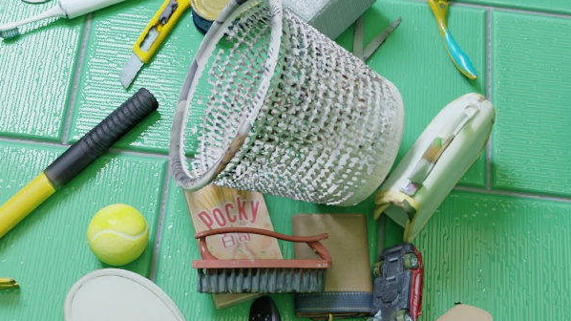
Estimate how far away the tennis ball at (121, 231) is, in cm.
94.5
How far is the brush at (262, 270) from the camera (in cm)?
91.8
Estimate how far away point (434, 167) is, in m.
0.92
